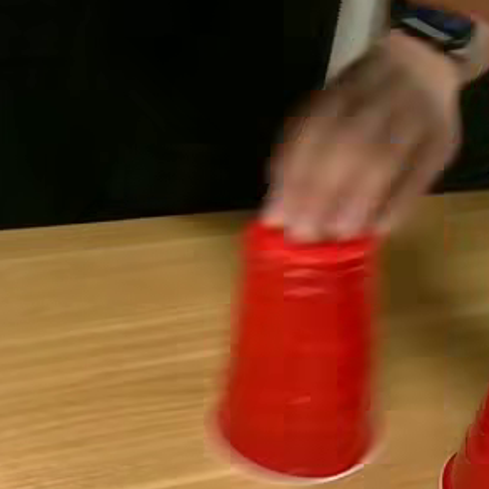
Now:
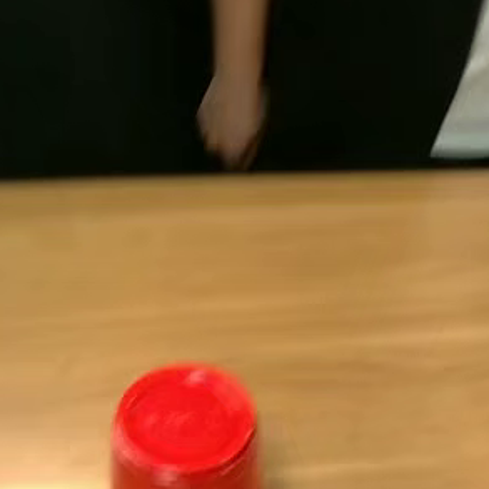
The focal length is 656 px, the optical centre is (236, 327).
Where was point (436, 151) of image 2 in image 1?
hidden
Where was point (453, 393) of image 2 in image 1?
hidden
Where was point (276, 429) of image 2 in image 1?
[166, 432]
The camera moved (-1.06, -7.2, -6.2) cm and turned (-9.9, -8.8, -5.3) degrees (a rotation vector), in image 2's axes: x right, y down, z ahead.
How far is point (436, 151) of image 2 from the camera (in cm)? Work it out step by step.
Match in image 1: hidden, so can't triangulate
Estimated depth ≈ 73.1 cm
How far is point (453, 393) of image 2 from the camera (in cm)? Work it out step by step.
Match in image 1: hidden, so can't triangulate
Estimated depth ≈ 45.2 cm
